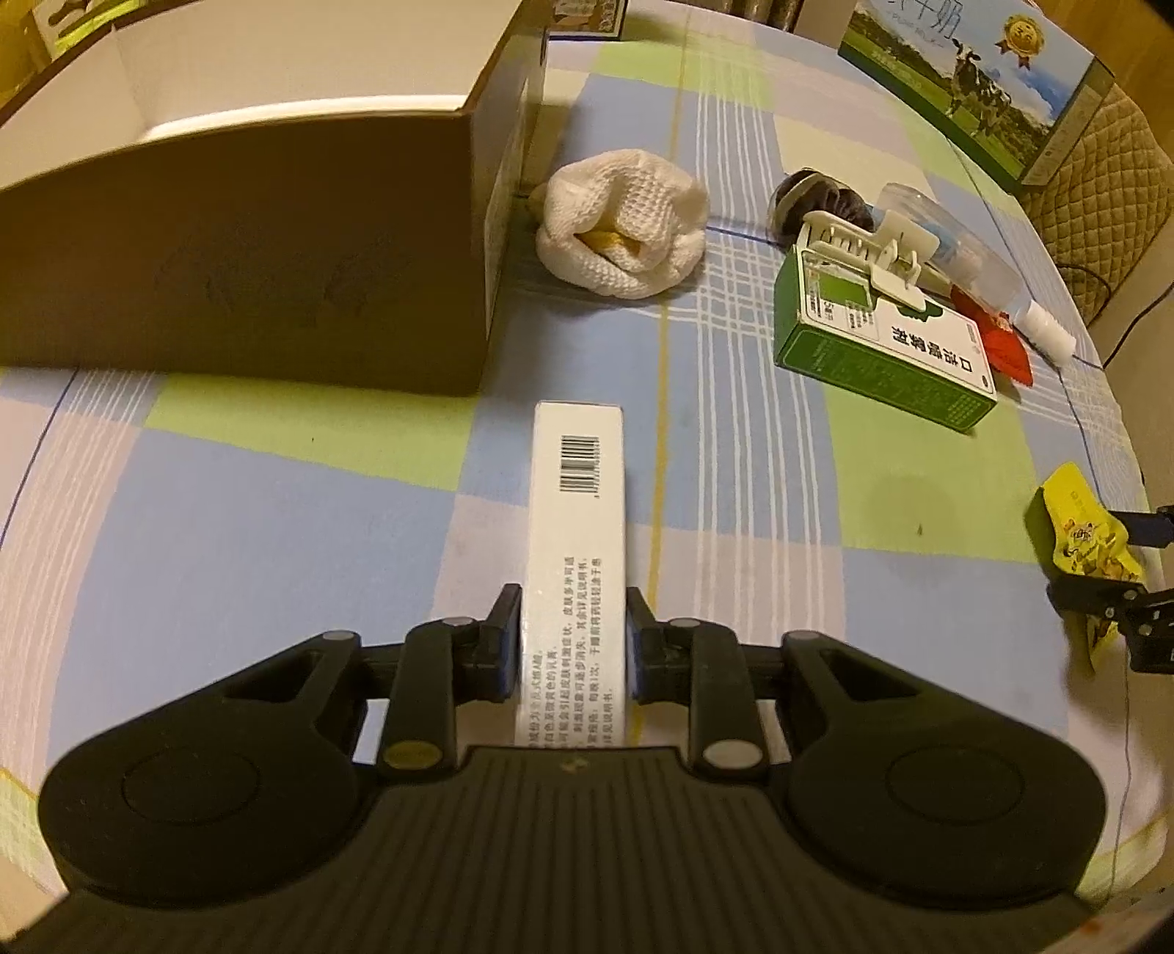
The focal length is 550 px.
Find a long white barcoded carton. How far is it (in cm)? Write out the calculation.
Location: (578, 529)
Edges: (525, 572), (625, 577)
Apparent size = sqrt((625 - 525)**2 + (577 - 572)**2) = 100 px
Physical size ~ 2.5 cm
Distance = focal length * physical size / apparent size = 550 * 2.5 / 100 = 13.8 cm
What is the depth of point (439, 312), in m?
0.163
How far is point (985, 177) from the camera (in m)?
0.381
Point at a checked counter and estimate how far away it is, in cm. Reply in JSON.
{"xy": [221, 529], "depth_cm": 17.0}
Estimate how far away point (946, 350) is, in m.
0.211
